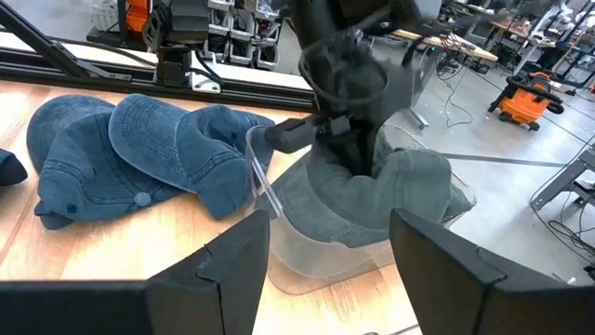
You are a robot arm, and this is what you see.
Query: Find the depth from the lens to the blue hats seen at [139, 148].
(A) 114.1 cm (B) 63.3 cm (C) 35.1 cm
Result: C
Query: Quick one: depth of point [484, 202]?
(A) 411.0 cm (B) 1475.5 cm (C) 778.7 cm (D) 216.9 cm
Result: D
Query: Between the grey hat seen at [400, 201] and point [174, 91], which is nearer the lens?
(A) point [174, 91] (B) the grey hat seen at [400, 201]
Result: B
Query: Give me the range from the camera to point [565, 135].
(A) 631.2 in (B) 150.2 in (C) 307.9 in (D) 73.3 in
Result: B
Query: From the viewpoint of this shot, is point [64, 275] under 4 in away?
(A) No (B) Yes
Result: A
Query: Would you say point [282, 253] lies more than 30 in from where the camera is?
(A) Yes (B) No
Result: B
